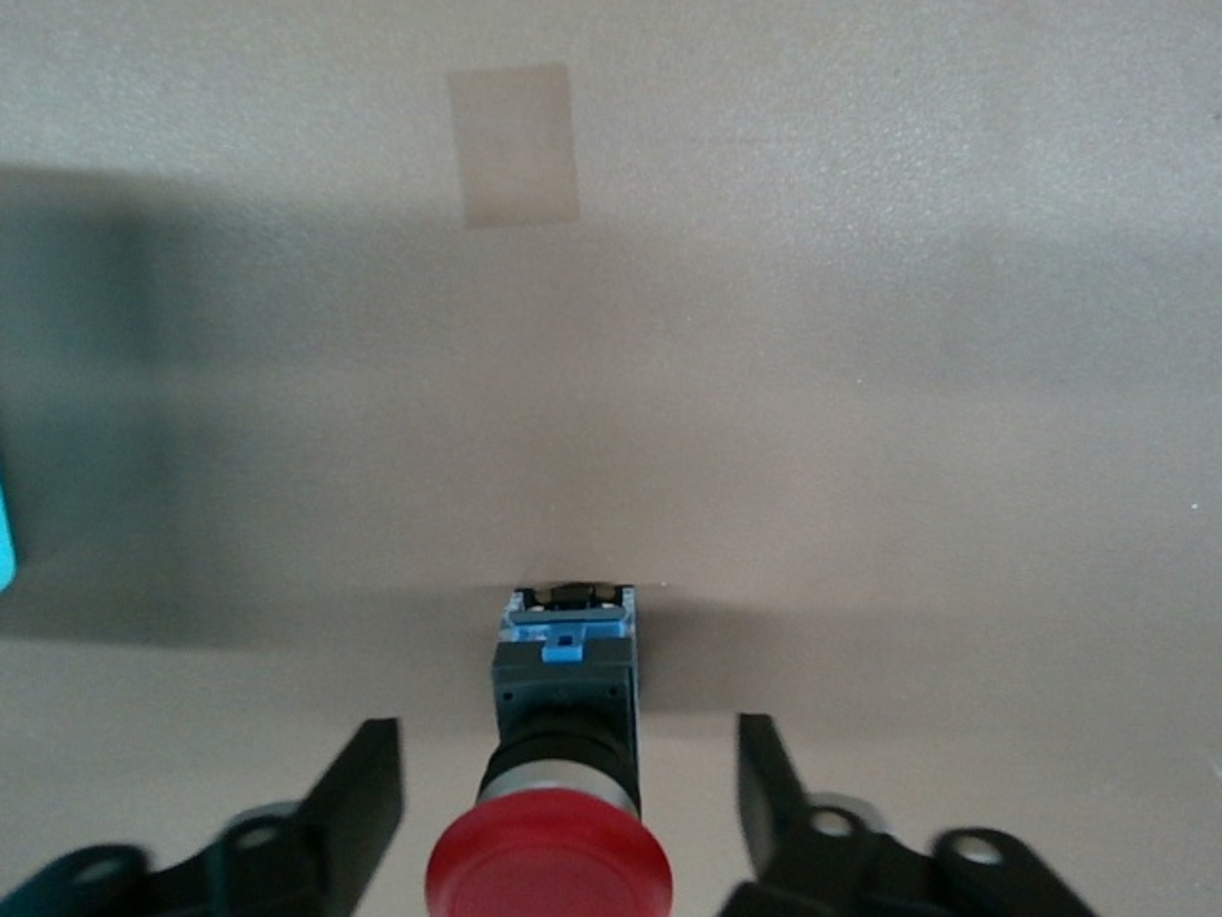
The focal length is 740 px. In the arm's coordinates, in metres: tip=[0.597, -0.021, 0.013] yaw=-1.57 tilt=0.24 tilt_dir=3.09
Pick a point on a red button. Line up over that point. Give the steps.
Red button: at (550, 870)
Where the gripper would land: (577, 681)
Gap right in the image ~ 0.001 m
Gap up in the image ~ 0.021 m (as if seen from straight overhead; perspective puts the point's pixel below the landing spot)
Image right, in the arm's axes = (cos(yaw), sin(yaw)) = (cos(-1.57), sin(-1.57)) = (0.001, -1.000)
Image up, in the arm's axes = (-sin(yaw), cos(yaw)) = (1.000, 0.001)
Move = gap right * image right + gap up * image up = 0.001 * (0.001, -1.000) + 0.021 * (1.000, 0.001) = (0.021, -0.001) m
Target = tip + move = (0.597, -0.021) + (0.021, -0.001) = (0.618, -0.022) m
Distance to move = sqrt(0.021**2 + (-0.001)**2) = 0.021 m
Lined up to begin with (within 0.02 m)? 0.021 >= 0.02, so no
